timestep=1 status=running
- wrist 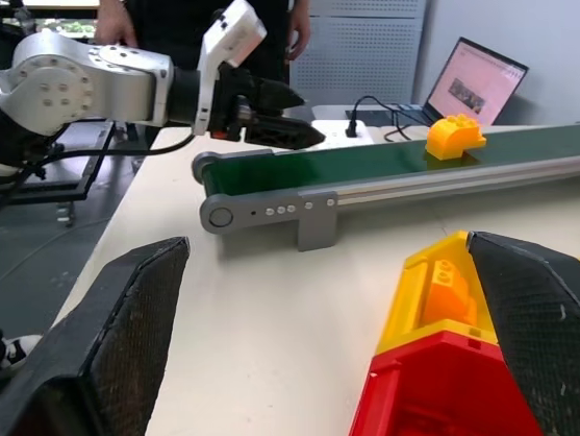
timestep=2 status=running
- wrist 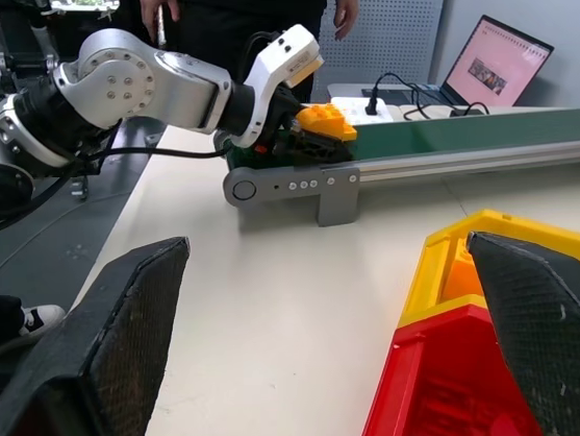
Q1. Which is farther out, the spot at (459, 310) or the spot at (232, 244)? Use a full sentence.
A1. In this photo, of the spot at (459, 310) and the spot at (232, 244), the more distant one is the spot at (232, 244).

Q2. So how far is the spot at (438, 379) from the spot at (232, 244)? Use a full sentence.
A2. The segment joining the spot at (438, 379) and the spot at (232, 244) has a length of 8.7 in.

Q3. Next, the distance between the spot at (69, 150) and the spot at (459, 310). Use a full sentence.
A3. A straight line from the spot at (69, 150) to the spot at (459, 310) would be 12.4 in long.

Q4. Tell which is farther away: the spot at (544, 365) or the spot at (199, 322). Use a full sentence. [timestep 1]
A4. Checking the spot at (544, 365) against the spot at (199, 322), the farther from the camera turns out to be the spot at (199, 322).

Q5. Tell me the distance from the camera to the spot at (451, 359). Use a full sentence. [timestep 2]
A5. In camera coordinates, the spot at (451, 359) has a depth of 10.4 in.

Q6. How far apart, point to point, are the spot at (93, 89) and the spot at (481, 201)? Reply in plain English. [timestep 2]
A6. Straight-line distance, the spot at (93, 89) to the spot at (481, 201): 16.8 in.

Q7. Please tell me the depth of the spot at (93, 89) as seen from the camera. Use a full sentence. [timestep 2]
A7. The distance from the camera to the spot at (93, 89) is 11.9 in.

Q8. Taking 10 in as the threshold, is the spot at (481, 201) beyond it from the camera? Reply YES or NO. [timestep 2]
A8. YES.

